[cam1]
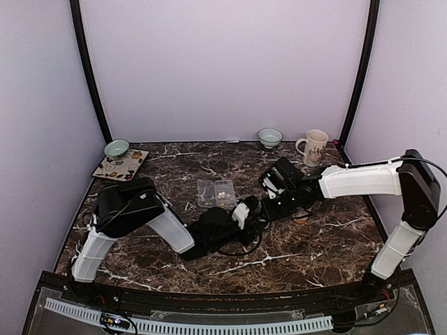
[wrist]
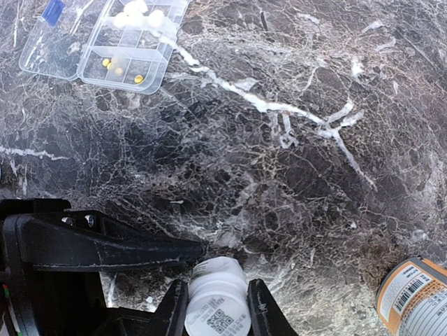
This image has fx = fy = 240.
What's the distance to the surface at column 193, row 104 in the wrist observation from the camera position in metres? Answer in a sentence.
The range from the camera to the surface at column 193, row 104 in the wrist observation is 0.147 metres.
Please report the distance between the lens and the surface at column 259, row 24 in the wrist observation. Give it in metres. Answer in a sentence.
The camera's distance to the surface at column 259, row 24 in the wrist observation comes out to 0.140 metres.
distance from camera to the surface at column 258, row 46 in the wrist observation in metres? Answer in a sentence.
Looking through the camera, the surface at column 258, row 46 in the wrist observation is about 0.140 metres away.
